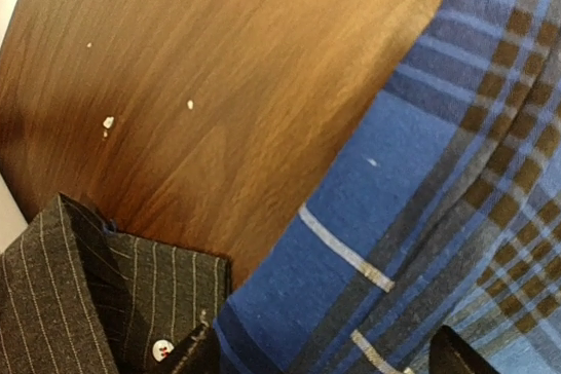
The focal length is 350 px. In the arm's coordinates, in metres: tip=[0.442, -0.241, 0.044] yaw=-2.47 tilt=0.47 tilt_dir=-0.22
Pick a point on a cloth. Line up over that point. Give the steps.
Cloth: pixel (81, 299)
Spot straight below the gripper: (323, 345)
Gap right in the image ≈ -0.105 m
Gap up in the image ≈ -0.006 m (measured parallel to the ground, though from here the point appears above the landing spot)
Image right, in the arm's axes = (cos(yaw), sin(yaw)) = (cos(-2.47), sin(-2.47)) = (-0.783, -0.622)
Image up, in the arm's axes = (-sin(yaw), cos(yaw)) = (0.622, -0.783)
Move = gap right × image right + gap up × image up = -0.105 × (-0.783, -0.622) + (-0.006) × (0.622, -0.783) = (0.078, 0.070) m
New position = tip + move = (0.442, -0.241) + (0.078, 0.070) = (0.520, -0.171) m
Length of the move = √(0.078² + 0.070²) = 0.105 m
Lined up to begin with (within 0.02 m)? 0.105 ≥ 0.02, so no
